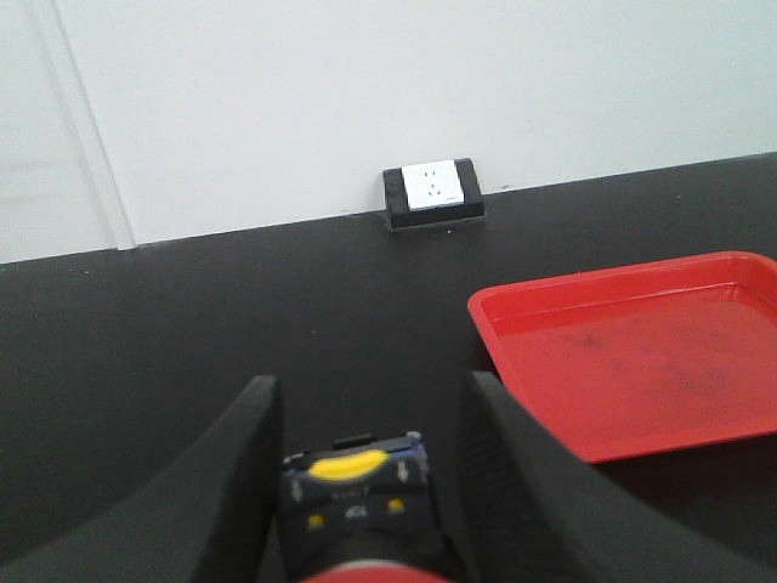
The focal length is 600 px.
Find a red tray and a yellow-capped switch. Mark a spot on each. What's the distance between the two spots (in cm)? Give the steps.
Red tray: pixel (651, 357), depth ~ 56.6 cm
Yellow-capped switch: pixel (349, 467), depth ~ 10.4 cm
Offset across the image ~ 26.6 cm
Depth offset = 56.6 - 10.4 = 46.2 cm
Total distance = sqrt(offset across the image**2 + depth offset**2) = sqrt(26.6**2 + 46.2**2) = 53.3 cm
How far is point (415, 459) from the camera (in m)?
0.107
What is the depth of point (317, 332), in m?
0.684
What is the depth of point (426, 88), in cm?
92.4
